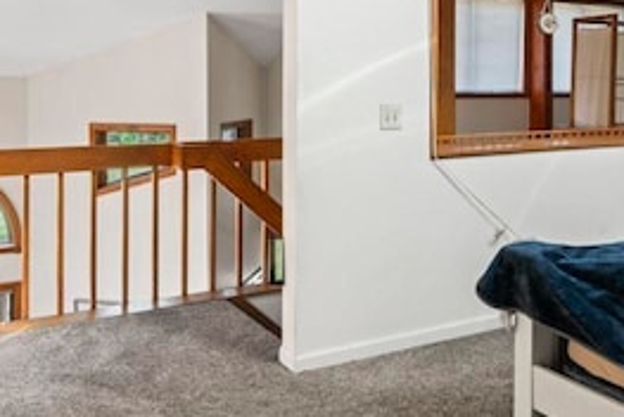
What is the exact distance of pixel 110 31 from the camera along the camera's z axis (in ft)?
16.7

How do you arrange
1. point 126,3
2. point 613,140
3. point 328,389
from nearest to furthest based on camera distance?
point 328,389, point 613,140, point 126,3

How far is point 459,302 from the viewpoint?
331cm

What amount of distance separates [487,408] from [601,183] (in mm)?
1685

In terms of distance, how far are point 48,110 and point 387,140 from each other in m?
4.43

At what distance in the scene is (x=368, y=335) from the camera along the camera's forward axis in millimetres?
3062

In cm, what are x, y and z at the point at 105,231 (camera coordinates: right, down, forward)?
(-195, 18, 617)

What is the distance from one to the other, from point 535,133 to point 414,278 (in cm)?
106

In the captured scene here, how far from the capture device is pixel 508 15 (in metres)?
4.86

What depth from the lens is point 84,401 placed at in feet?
8.20

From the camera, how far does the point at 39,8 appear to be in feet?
14.6

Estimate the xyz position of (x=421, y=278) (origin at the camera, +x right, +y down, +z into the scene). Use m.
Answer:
(0.48, 0.29, 3.17)

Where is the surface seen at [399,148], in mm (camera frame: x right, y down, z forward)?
(380, -289, 2995)

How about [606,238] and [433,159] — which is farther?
[606,238]

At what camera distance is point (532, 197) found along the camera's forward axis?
3473 millimetres

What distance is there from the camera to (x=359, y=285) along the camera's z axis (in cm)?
300

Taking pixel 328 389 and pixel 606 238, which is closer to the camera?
pixel 328 389

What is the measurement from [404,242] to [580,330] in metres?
1.16

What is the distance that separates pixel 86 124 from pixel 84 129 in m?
0.06

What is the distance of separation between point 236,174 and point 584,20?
248 cm

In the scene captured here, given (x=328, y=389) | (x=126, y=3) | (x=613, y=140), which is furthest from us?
(x=126, y=3)

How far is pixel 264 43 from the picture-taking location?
5606 millimetres
